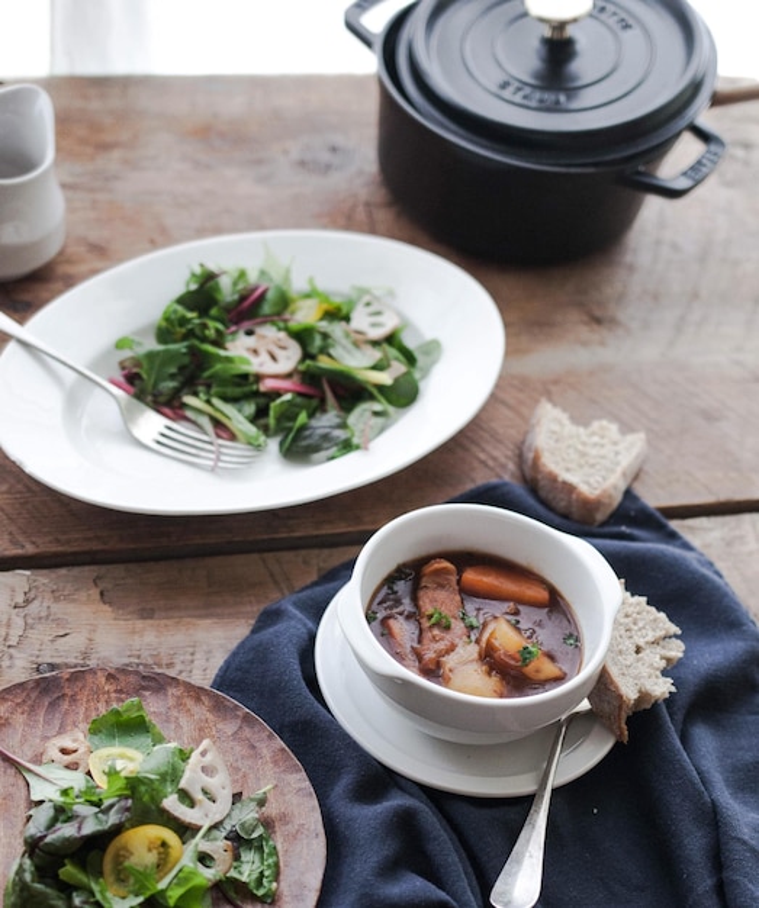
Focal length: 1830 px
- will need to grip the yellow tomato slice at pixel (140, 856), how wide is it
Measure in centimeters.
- 2.6 cm
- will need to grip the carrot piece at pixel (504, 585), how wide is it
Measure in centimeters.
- 1.7 cm
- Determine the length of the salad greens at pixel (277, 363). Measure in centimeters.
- 18.4 cm
